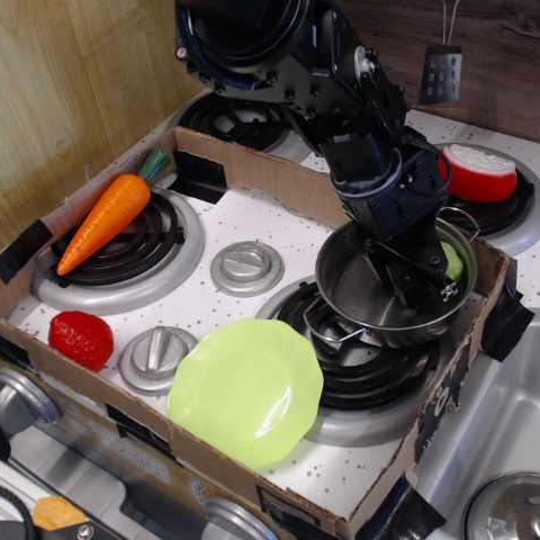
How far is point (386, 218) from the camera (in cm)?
37.5
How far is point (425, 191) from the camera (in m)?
0.378
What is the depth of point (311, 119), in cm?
35.1
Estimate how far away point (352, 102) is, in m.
0.304
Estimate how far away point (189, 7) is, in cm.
22.6
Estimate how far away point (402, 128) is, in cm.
35.3
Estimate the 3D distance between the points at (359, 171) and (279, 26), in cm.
12.6
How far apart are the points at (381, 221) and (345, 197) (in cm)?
2.8
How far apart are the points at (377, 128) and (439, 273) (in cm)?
8.4
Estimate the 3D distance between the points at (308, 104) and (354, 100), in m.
0.021
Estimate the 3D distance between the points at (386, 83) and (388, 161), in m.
0.043
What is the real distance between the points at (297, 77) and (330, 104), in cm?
3.5
